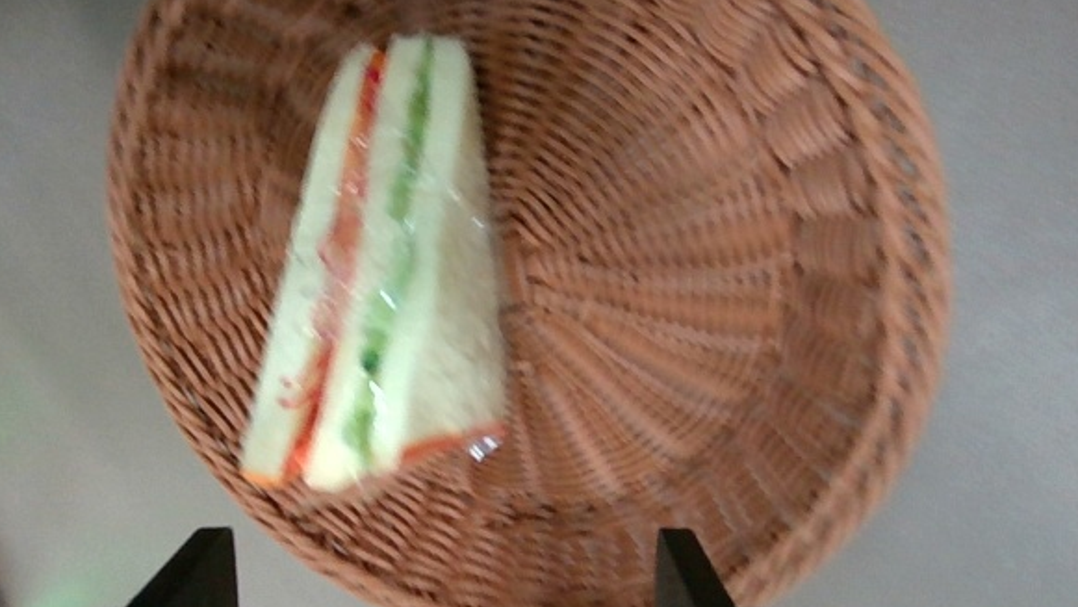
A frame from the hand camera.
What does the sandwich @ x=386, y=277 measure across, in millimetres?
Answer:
73 mm.
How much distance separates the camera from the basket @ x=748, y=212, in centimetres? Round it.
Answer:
25 cm.
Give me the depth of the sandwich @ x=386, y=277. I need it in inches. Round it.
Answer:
8 in.
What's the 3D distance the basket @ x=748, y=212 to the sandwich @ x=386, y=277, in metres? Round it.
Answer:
0.13 m.
